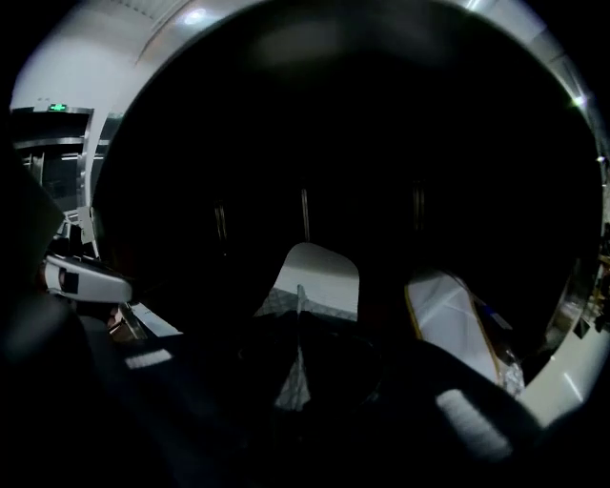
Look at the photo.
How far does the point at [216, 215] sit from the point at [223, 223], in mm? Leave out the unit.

43

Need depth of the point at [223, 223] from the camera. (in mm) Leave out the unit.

542

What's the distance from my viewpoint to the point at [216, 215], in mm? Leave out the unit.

534

